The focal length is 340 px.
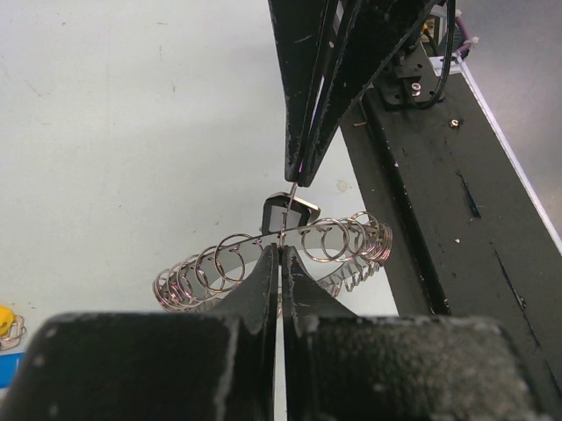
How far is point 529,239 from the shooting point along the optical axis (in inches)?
12.04

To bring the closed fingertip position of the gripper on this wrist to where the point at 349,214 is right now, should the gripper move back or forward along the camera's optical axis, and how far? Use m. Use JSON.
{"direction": "forward", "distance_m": 0.163}

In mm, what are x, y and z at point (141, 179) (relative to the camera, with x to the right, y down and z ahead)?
(-132, -31, 316)

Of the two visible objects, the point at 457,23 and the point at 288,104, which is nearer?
the point at 288,104

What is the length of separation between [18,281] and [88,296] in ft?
0.195

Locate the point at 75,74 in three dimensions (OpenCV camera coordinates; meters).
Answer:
(-0.224, -0.148, 0.364)

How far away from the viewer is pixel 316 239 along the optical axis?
15.9 cm

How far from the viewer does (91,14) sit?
40.4 cm

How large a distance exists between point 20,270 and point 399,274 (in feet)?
1.034

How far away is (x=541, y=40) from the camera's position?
1.380 ft

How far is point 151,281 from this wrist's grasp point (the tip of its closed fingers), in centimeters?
17.0

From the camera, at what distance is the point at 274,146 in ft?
1.108

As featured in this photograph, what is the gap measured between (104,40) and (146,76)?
7.8 cm

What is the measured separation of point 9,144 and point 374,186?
13.94 inches

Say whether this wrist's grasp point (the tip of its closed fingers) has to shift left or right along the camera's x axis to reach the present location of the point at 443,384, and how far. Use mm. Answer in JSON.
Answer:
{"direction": "right", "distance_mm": 16}

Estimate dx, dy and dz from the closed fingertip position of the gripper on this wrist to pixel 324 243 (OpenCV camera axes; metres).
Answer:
(0.021, -0.003, 0.014)

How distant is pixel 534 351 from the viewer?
10.48 inches

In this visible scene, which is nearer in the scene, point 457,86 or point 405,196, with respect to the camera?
point 405,196

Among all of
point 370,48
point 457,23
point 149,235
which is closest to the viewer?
point 370,48

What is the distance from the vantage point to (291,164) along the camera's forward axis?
135mm

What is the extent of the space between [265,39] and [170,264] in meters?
0.283

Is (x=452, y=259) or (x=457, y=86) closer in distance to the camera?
(x=452, y=259)

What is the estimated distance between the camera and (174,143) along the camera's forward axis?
334mm

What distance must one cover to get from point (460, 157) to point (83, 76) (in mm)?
401

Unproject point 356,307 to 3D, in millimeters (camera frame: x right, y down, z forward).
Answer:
(58, 76, 277)

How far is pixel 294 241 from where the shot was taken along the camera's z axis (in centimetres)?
15.5

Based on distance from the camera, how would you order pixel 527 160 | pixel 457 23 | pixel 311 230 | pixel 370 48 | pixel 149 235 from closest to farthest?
pixel 370 48 < pixel 311 230 < pixel 149 235 < pixel 527 160 < pixel 457 23
